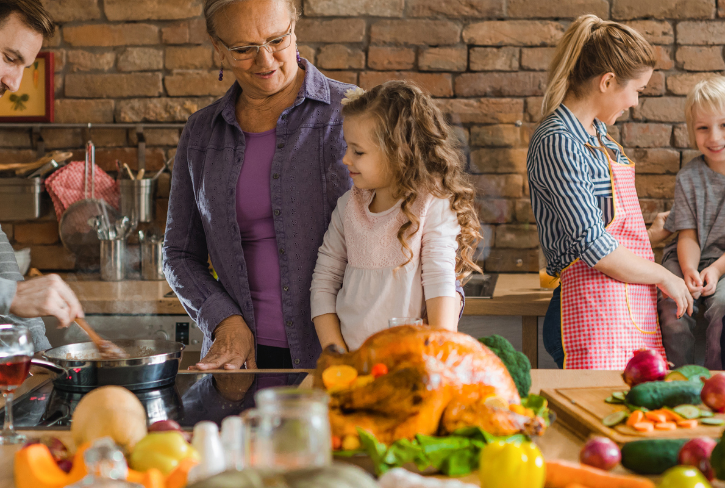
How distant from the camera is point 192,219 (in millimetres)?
2425

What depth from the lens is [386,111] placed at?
7.15 ft

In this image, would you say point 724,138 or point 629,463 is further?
point 724,138

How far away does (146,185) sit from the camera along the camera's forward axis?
347 centimetres

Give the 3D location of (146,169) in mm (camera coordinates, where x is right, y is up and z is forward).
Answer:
(-745, 257, 3592)

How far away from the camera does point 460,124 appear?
11.5ft

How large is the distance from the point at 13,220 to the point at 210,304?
62.2 inches

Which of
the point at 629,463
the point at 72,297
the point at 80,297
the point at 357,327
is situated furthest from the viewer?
the point at 80,297

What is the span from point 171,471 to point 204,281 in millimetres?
1169

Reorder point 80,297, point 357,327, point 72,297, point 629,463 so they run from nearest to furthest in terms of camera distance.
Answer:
point 629,463 → point 72,297 → point 357,327 → point 80,297

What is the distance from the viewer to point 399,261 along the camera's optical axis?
220 cm

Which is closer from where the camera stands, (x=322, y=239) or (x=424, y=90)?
(x=322, y=239)

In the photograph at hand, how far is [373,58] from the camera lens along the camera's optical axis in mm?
3511

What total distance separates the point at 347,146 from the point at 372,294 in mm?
324

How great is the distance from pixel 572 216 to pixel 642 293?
0.31 meters

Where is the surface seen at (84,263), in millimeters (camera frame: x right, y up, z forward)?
(-943, -65, 3549)

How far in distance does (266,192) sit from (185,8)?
1.45m

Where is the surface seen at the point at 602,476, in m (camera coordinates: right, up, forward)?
(0.29, -0.28, 1.31)

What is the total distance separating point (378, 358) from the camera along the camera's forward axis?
59.0 inches

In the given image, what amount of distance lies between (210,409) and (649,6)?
2321 mm

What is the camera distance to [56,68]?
3.57 meters

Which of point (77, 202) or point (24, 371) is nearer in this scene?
point (24, 371)

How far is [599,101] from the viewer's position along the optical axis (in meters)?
2.55
